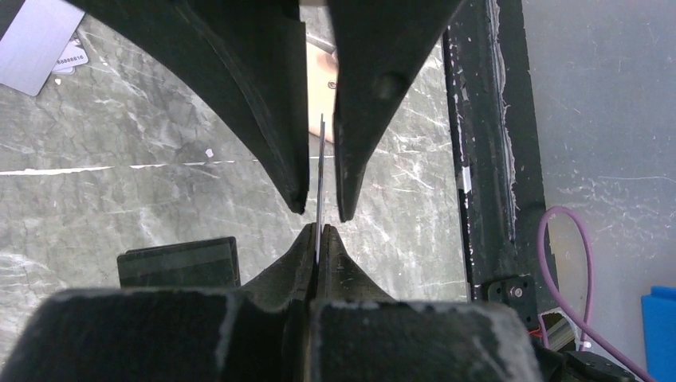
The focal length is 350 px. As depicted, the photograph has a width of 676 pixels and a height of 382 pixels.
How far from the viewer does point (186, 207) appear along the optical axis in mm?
289

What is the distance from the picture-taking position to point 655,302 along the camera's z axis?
0.461 meters

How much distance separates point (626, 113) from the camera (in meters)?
0.488

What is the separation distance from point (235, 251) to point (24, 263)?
5.90 inches

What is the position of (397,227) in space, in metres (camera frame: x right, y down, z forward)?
(0.062, 0.035, 0.357)

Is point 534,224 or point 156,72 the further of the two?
point 534,224

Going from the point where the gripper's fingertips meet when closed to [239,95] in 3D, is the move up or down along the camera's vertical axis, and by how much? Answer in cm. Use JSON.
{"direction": "up", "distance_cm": 4.2}

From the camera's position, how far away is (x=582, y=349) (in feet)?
1.394

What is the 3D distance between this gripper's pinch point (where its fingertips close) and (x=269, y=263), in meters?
0.176

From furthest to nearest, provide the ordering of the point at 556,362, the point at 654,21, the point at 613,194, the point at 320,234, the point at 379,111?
1. the point at 654,21
2. the point at 613,194
3. the point at 556,362
4. the point at 320,234
5. the point at 379,111

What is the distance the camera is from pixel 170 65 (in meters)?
0.077

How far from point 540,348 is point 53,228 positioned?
46.9cm

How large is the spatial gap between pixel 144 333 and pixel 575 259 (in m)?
0.523

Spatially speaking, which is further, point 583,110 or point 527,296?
point 583,110

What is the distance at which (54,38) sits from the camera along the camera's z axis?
26.2 cm

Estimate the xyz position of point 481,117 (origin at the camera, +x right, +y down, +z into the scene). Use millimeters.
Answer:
(168, -88, 400)

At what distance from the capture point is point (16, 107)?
25.4 cm

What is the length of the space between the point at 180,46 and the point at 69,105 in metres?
0.264

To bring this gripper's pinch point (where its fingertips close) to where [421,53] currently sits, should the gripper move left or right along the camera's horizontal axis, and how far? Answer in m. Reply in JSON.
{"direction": "right", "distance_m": 0.022}

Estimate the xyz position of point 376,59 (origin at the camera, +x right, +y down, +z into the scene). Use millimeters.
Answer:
(8, -27, 69)

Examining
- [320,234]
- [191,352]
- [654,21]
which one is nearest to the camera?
[191,352]

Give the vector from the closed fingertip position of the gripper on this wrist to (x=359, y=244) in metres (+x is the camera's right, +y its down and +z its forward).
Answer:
(0.028, 0.034, 0.191)

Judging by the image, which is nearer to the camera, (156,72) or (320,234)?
(320,234)

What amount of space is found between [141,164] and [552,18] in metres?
0.517

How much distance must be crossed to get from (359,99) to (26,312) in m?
0.307

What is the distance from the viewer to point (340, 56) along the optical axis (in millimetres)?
69

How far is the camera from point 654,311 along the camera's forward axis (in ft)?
1.521
